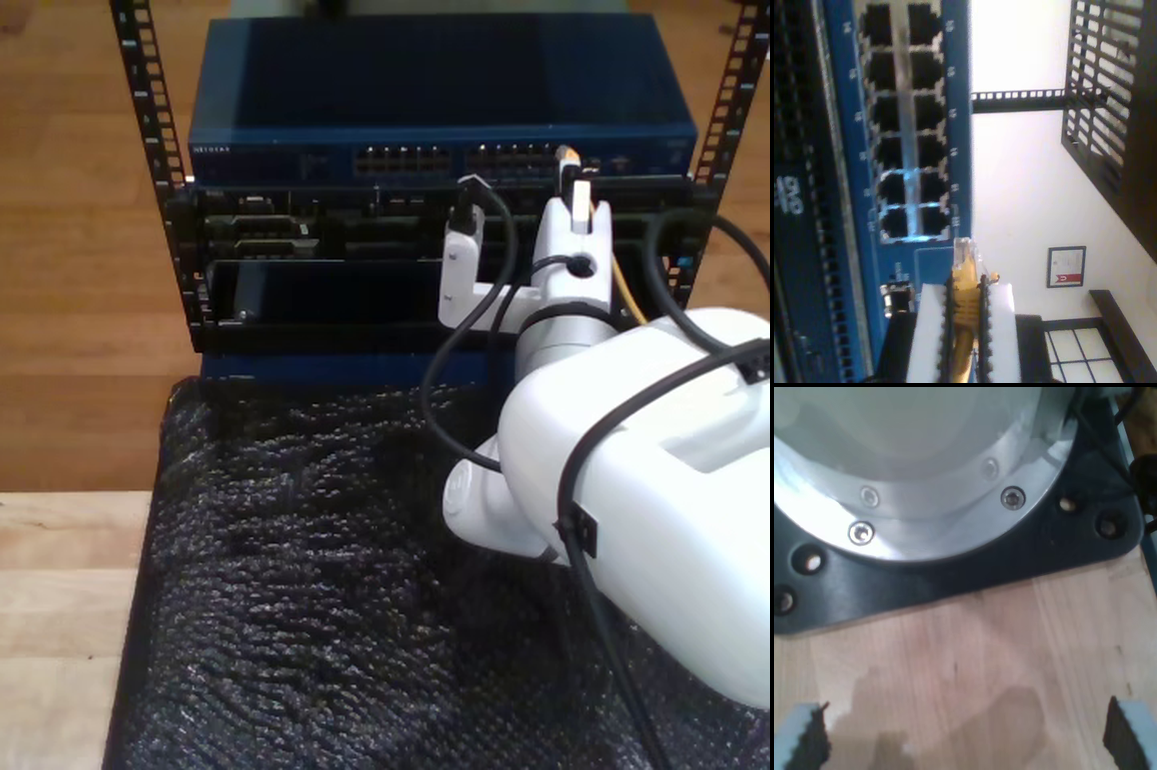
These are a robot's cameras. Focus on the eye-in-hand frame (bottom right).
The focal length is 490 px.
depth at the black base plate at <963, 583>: 0.180 m.
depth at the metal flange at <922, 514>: 0.170 m.
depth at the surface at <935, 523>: 0.171 m.
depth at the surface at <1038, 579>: 0.183 m.
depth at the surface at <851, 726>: 0.176 m.
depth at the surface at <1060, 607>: 0.181 m.
